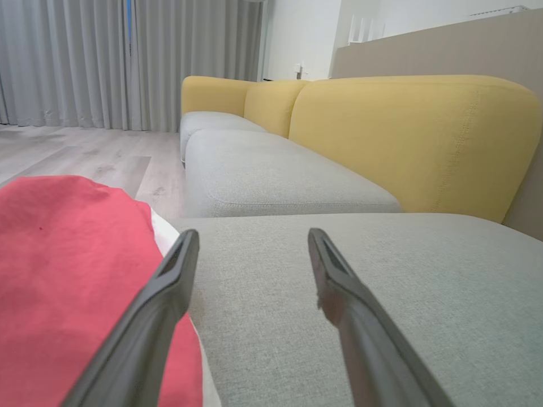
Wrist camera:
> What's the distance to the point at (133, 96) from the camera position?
around 3135 millimeters
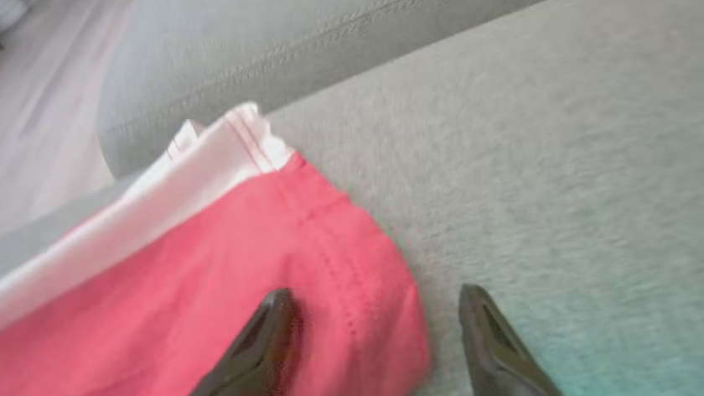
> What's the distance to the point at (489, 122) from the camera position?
around 151 millimeters
